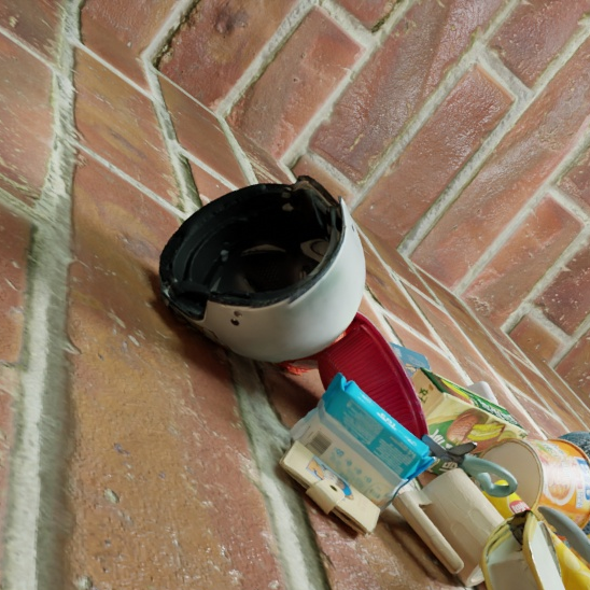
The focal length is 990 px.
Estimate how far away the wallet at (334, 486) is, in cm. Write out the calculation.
Edges: (283, 455), (374, 529)
Real size ≈ 11.8 cm
Apparent size = √((374 - 283)² + (529 - 455)²) = 117 px
Distance from the camera = focal length · real size / apparent size = 990 · 11.8 / 117 = 99.8 cm
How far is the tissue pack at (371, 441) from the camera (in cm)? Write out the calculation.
Edges: (325, 388), (426, 471)
Real size ≈ 14.0 cm
Apparent size = √((426 - 325)² + (471 - 388)²) = 131 px
Distance from the camera = focal length · real size / apparent size = 990 · 14.0 / 131 = 105.8 cm
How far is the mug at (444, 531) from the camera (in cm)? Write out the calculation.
Edges: (404, 487), (481, 580)
Real size ≈ 13.1 cm
Apparent size = √((481 - 404)² + (580 - 487)²) = 121 px
Distance from the camera = focal length · real size / apparent size = 990 · 13.1 / 121 = 107.2 cm
